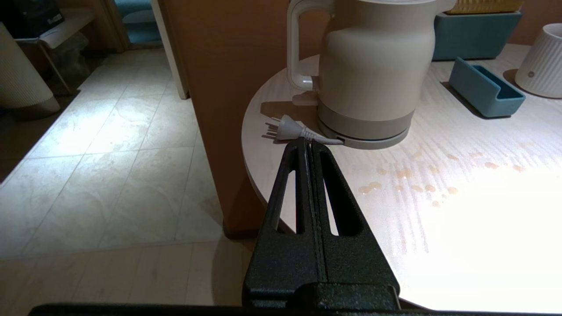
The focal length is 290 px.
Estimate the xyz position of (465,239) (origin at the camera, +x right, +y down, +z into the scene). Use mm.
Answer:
(201, 85, 313)

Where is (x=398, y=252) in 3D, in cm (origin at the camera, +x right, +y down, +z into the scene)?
(12.4, 9.6, 30.5)

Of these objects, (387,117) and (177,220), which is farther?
(177,220)

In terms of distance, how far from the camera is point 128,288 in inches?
42.62

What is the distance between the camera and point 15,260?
1192mm

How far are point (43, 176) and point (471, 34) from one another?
192.6 cm

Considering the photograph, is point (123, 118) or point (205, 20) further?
point (123, 118)

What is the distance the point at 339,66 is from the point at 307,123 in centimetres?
12.4

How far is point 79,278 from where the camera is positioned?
3.665 feet

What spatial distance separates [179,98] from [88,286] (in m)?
1.302

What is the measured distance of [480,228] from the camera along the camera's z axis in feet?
1.058

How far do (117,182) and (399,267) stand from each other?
1505 mm

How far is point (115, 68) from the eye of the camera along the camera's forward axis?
2.377m

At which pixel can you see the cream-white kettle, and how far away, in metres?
(372, 65), 0.346 metres

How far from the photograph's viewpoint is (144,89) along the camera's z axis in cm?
211.6

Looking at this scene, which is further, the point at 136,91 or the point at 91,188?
the point at 136,91

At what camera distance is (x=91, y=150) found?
1.643 meters

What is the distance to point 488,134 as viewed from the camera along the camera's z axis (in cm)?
44.2
